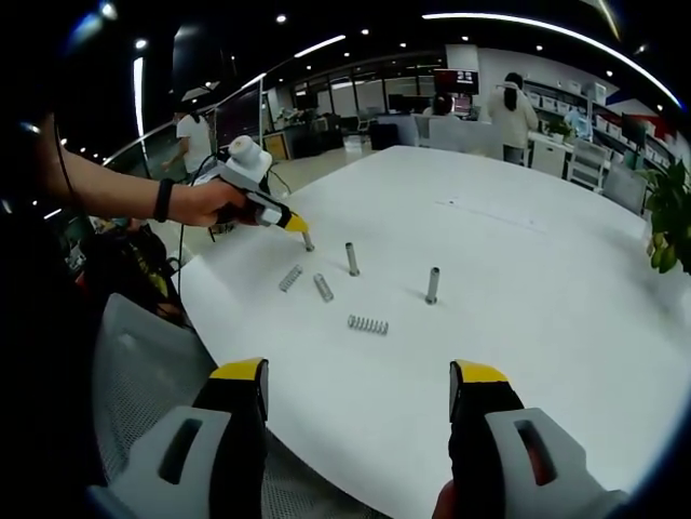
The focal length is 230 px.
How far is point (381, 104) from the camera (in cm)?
464.6
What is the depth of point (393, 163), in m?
0.843
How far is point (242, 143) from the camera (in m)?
0.267
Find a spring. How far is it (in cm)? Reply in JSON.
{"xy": [358, 323], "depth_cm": 29.5}
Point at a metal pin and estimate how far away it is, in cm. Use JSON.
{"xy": [349, 245], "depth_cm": 34.1}
